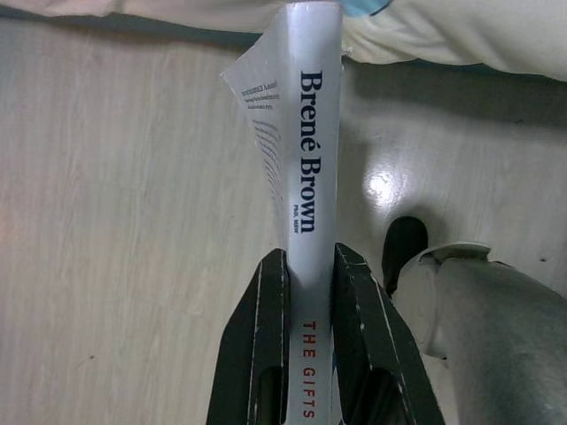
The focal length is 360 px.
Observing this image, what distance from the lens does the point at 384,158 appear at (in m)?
0.64

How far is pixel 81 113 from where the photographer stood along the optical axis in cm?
80.3

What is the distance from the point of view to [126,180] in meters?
0.79

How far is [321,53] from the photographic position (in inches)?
2.87

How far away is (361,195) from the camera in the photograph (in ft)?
2.18

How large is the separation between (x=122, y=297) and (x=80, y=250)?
0.16 meters

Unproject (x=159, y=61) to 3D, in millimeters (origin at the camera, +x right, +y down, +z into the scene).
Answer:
(-254, -305, 721)

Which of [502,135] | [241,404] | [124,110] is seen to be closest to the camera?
[241,404]

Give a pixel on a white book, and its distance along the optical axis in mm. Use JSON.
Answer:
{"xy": [310, 178], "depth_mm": 81}

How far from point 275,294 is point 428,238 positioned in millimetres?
615

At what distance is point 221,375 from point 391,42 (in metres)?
0.31

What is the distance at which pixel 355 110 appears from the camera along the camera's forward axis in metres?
0.64

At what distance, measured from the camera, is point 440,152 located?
617 millimetres

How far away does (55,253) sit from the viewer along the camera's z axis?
0.89 m

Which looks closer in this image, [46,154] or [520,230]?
[520,230]

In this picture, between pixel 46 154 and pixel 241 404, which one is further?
pixel 46 154

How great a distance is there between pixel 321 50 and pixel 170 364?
0.89 m

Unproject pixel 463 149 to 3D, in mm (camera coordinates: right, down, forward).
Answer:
(294, -110, 608)
